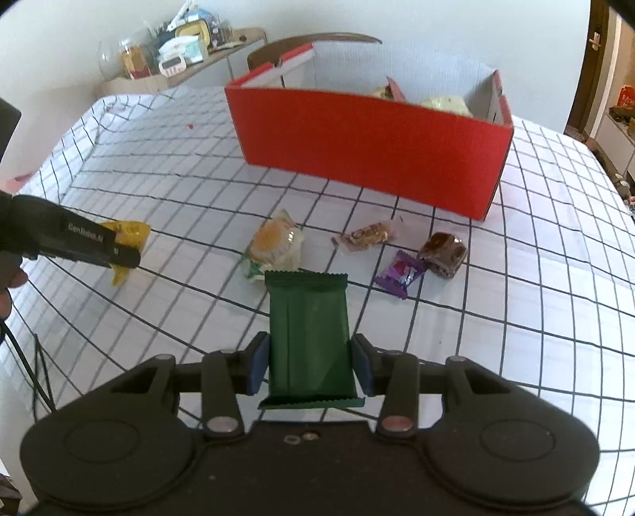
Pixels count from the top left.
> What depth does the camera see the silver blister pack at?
This image doesn't seem to have a silver blister pack in it.
> Does the photo show a red box? Return a boolean.
true
> What's the distance from my viewpoint to the dark green wrapper?
0.141 m
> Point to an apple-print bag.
I don't see an apple-print bag.
